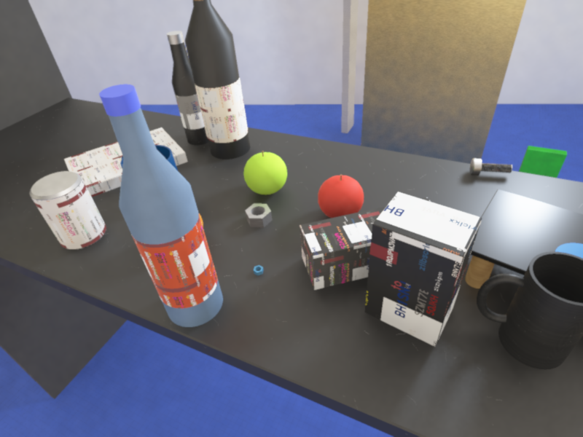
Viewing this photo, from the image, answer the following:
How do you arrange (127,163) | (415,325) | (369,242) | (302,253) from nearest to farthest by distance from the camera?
(127,163) < (415,325) < (369,242) < (302,253)

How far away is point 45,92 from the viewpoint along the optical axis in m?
1.100

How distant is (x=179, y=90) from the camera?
2.621 feet

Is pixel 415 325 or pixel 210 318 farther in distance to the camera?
pixel 210 318

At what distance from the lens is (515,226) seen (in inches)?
20.33

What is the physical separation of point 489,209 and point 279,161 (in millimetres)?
343

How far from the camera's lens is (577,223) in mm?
511

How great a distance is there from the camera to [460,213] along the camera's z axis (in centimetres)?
40.7

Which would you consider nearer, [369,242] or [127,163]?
[127,163]

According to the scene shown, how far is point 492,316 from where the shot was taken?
449mm

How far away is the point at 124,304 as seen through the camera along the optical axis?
54.0 cm

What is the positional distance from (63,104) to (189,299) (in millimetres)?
951

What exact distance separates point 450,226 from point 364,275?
178mm

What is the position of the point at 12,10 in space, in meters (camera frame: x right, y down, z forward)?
(-0.707, -0.528, 0.979)

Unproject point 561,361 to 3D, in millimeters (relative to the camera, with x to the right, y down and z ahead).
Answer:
(296, 157, 423)

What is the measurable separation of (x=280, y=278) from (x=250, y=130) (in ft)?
1.561

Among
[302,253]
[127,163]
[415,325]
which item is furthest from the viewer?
[302,253]

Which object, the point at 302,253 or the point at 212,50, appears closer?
the point at 302,253

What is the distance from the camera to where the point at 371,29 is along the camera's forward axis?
1.784 m

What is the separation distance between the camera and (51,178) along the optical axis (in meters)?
0.602

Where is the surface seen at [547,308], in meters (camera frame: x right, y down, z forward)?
(0.250, 0.088, 0.377)

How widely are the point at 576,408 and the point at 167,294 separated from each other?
1.501 ft

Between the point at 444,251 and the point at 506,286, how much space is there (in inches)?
8.47
